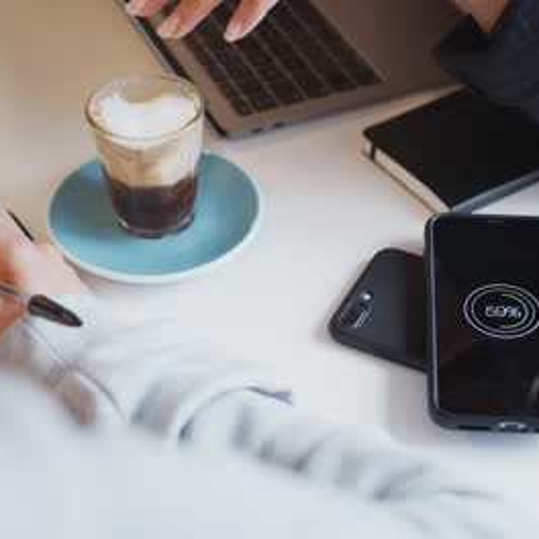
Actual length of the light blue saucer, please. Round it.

12 centimeters

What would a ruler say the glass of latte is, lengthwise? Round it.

9 centimeters

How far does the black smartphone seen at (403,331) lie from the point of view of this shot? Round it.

74 centimeters

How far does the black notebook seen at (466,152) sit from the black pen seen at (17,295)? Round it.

29 centimeters

